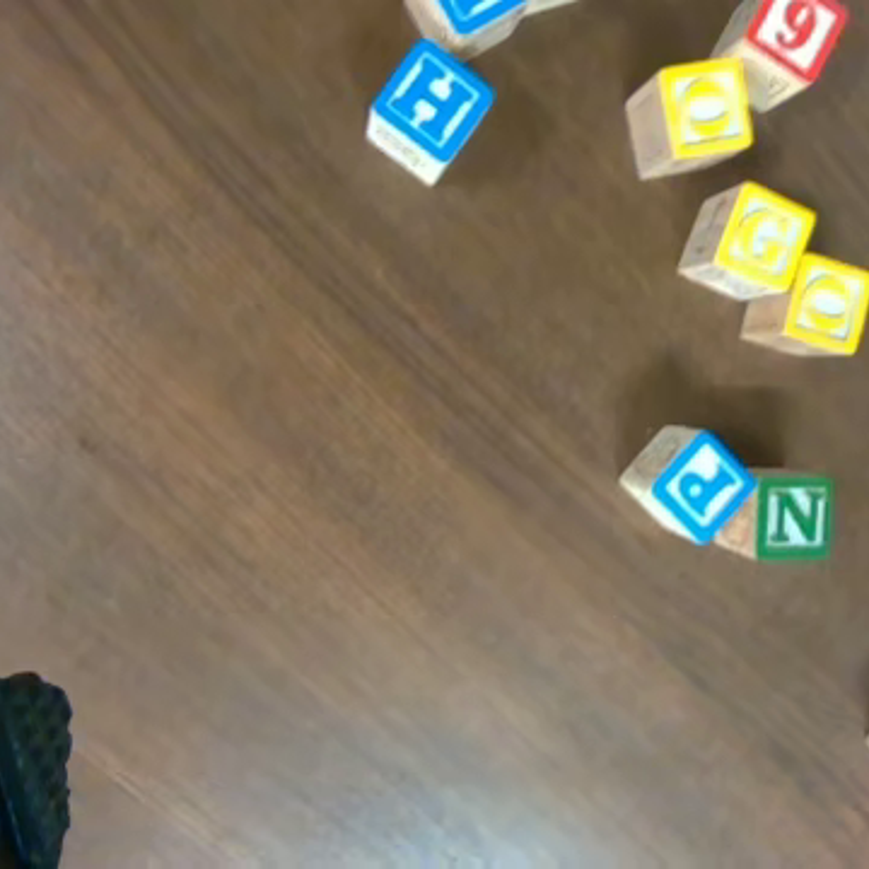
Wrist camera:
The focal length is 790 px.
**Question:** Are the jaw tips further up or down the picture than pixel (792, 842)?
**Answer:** Up

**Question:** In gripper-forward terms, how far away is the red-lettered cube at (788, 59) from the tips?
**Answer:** 232 mm

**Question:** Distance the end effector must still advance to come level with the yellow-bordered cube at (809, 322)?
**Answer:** 199 mm

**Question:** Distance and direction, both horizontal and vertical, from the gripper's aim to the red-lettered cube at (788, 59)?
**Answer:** Right: 116 mm, up: 71 mm

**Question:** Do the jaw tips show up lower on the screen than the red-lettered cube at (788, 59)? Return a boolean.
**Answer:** True

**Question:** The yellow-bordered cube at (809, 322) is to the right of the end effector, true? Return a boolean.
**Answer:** True

